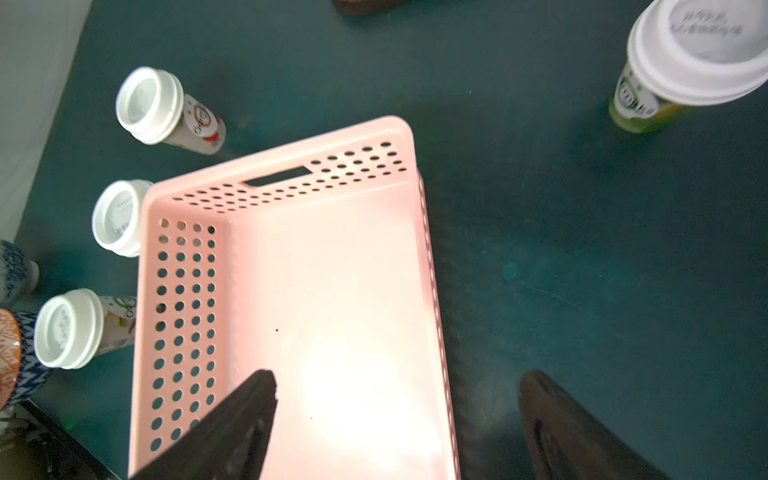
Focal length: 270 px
[request] Is the white-lidded yogurt cup at [86, 325] rightward of where the gripper currently is? Return JSON.
[reply] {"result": false}
[request] am i left of the pink basket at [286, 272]
Return JSON.
[reply] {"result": false}
[request] Project the fingertip-to-white-lidded yogurt cup at [86, 325] vector onto the approach axis: how long is it in centimeters? Return JSON.
[reply] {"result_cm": 14}
